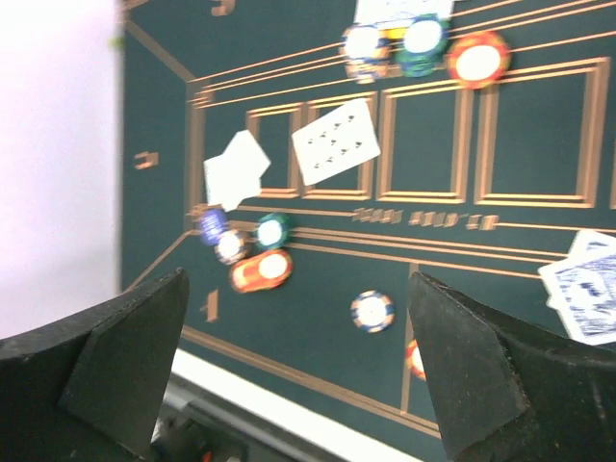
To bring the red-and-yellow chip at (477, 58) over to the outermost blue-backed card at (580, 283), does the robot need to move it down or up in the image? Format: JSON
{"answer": "down"}
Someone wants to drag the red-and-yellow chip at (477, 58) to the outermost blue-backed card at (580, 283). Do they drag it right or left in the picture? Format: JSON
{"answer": "right"}
